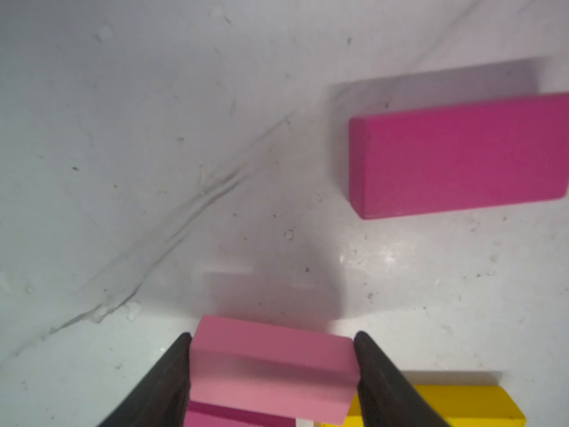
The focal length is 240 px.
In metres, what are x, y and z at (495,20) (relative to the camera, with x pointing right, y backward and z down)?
(0.060, -0.071, -0.052)

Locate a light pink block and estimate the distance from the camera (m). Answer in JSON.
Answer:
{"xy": [272, 365], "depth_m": 0.084}

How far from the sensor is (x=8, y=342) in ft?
0.358

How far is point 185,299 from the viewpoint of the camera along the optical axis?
102mm

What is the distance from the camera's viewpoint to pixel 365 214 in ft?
0.241

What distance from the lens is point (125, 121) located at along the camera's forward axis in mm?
77

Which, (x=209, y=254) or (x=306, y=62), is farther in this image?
(x=209, y=254)

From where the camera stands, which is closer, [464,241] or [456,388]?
[464,241]

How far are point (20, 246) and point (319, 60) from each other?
131 millimetres

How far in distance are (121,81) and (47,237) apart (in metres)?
0.066

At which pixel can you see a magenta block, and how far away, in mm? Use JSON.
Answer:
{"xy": [464, 155], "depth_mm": 69}

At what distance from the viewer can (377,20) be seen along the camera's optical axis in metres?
0.069

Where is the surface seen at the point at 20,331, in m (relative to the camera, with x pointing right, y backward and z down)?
(-0.124, -0.107, 0.052)

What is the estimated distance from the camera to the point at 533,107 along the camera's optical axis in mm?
65

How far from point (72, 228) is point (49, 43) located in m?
0.059

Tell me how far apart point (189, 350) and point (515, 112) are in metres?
0.120

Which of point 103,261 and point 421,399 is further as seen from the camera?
point 103,261

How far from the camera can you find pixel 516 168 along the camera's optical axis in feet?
0.232

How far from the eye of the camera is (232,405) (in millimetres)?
92
